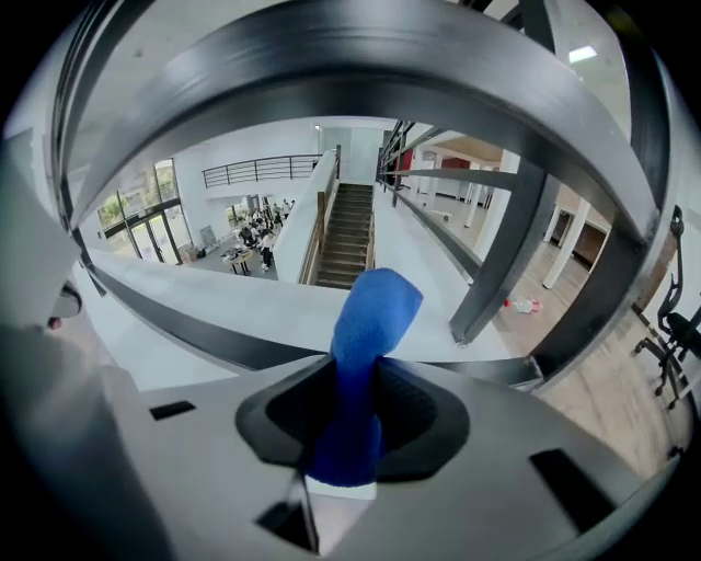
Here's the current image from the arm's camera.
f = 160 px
Q1. Depth ordering question: the blue cloth @ (367, 352) in front of the staircase @ (348, 237) relative to the camera? Reply YES or NO.
A1. YES.

Q2. Estimate how far from the lens the spot at pixel (231, 165) is. Answer in meters. Round it. Number only.
A2. 5.2

Q3. Is it the spot at pixel (366, 158) or the spot at pixel (347, 261) that's farther from the camera?
A3. spot at pixel (366, 158)

Q4. 7 meters: is the spot at pixel (338, 193) farther than that from the camera? Reply YES or NO.
A4. NO.

Q5. What distance is the spot at pixel (214, 189) from the camera at? Answer in meters. Round it. Number only.
A5. 5.6

Q6. Not the pixel distance, the real one: how far is the staircase @ (348, 237) from the blue cloth @ (367, 352)? Answer in meters. Round it. Number only.
A6. 4.5

Q7. Could you estimate how far the spot at pixel (245, 270) is from the camera? Answer in meters. Round it. Number only.
A7. 5.0

Q8. Please tell me the depth of the spot at pixel (345, 241) as seen from the camera. Answer in meters. Round it. Number only.
A8. 4.4

